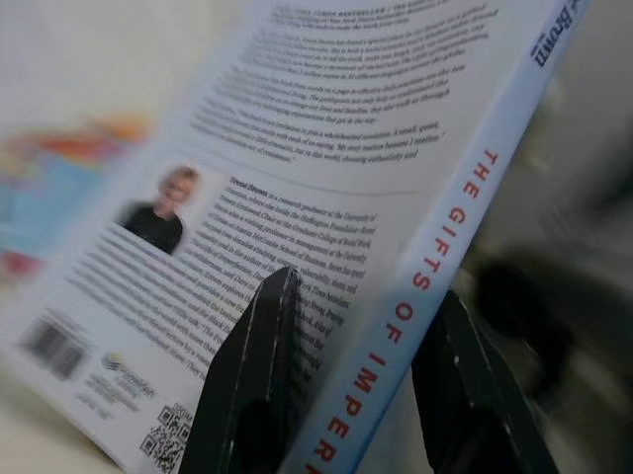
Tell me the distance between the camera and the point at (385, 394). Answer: ~7.4 cm
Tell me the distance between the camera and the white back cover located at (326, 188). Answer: ~11.6 cm
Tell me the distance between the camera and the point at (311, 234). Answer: ~11.1 cm
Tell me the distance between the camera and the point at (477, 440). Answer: ~6.6 cm
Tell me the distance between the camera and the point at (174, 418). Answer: ~10.2 cm
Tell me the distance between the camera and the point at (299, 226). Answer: ~11.5 cm
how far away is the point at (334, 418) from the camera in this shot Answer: ~7.4 cm
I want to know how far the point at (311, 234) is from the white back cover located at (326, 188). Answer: ~1.5 cm
